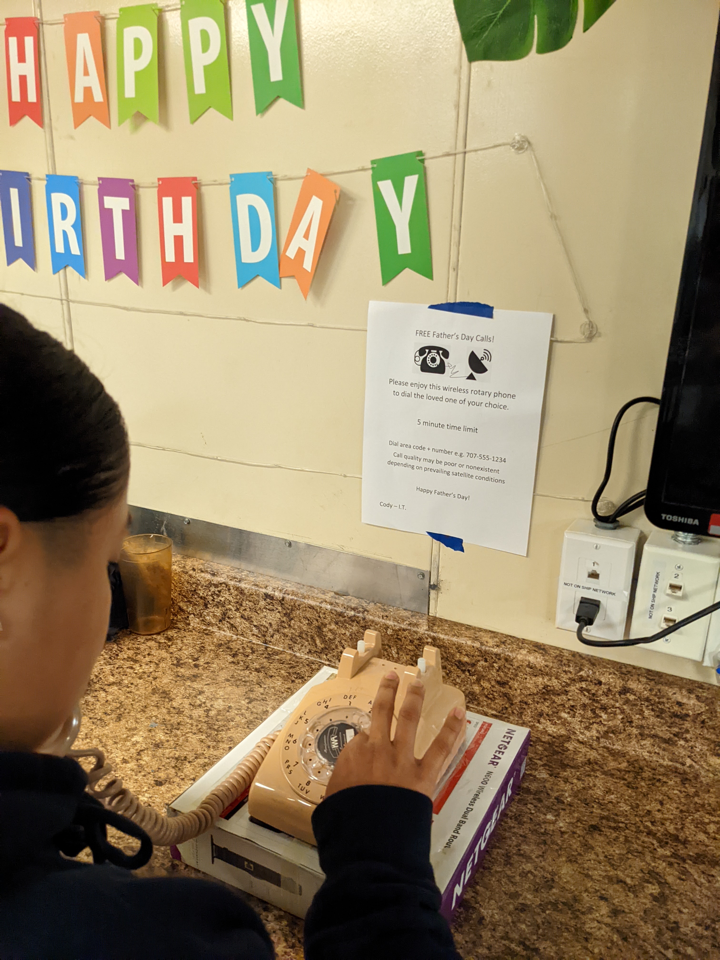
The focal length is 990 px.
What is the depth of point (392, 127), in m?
0.98
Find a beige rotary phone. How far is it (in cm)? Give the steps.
Location: (291, 751)
Edge pixels: (115, 811), (452, 687)
Apparent size = √((452 - 115)² + (811 - 687)²) = 359 px
True size ≈ 32.3 cm
Depth = focal length × true size / apparent size = 990 × 32.3 / 359 = 89.1 cm
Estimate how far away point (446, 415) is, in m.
1.02
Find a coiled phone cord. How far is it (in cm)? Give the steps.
Location: (182, 820)
Edge pixels: (87, 791), (249, 785)
Apparent size = √((249 - 87)² + (791 - 785)²) = 162 px
True size ≈ 13.7 cm
Depth = focal length × true size / apparent size = 990 × 13.7 / 162 = 83.7 cm
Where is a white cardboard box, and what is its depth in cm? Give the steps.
Location: (300, 860)
Edge pixels: (173, 854), (518, 785)
Apparent size = √((518 - 173)² + (854 - 785)²) = 352 px
True size ≈ 30.4 cm
Depth = focal length × true size / apparent size = 990 × 30.4 / 352 = 85.5 cm
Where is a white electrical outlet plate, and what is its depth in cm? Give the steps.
Location: (596, 577)
Edge pixels: (593, 522), (593, 637)
Apparent size = 637 - 522 = 115 px
True size ≈ 11.3 cm
Depth = focal length × true size / apparent size = 990 × 11.3 / 115 = 97.3 cm
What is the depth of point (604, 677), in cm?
99.6
